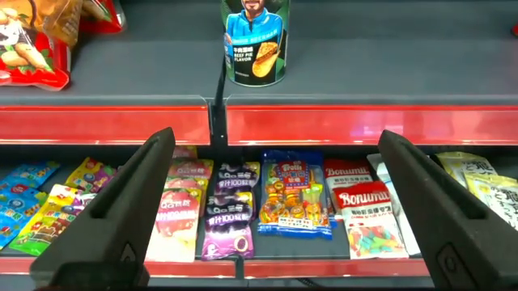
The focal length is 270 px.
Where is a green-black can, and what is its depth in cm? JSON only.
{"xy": [255, 40], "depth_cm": 24.6}
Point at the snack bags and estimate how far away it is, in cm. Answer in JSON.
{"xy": [295, 194], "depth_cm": 63.6}
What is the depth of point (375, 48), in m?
0.34
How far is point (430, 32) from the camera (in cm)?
38.1
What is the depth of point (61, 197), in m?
0.65
